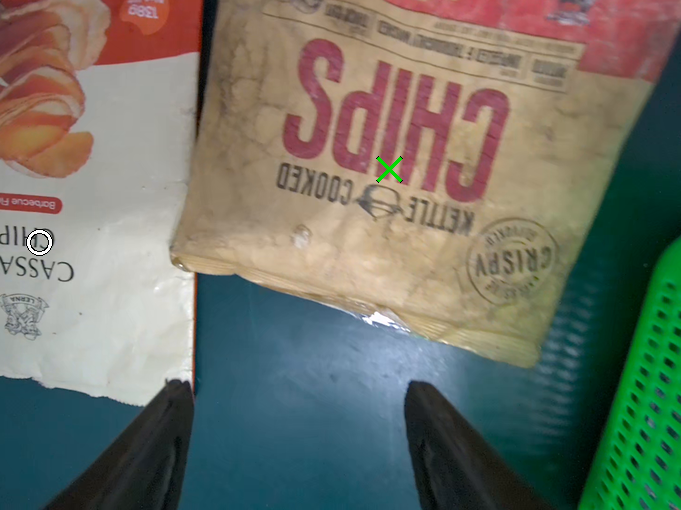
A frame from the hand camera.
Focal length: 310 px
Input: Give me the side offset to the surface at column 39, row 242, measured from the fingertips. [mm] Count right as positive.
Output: -148
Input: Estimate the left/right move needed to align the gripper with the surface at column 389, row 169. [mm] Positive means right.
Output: 46
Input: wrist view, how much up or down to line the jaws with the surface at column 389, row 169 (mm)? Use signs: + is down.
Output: -39
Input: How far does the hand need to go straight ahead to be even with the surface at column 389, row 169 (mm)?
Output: 92
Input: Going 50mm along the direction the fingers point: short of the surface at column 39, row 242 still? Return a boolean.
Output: True
